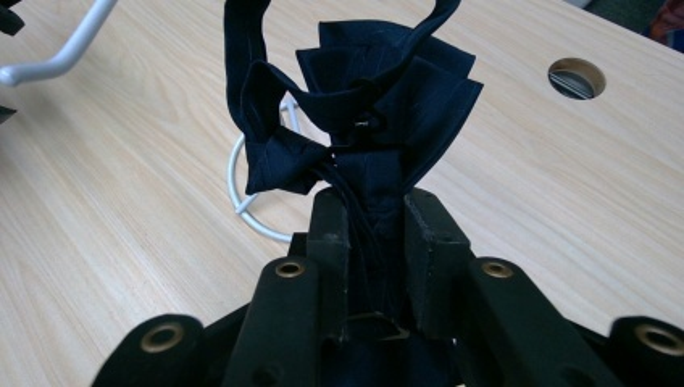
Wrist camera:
(1) Give me the range from the camera to point (x=583, y=121). (Unit: metres)
Solution: 0.300
(2) Depth estimate for point (x=525, y=191), please. (Unit: metres)
Solution: 0.279
(3) What's the distance from my viewpoint to point (x=518, y=63), in metres?
Solution: 0.328
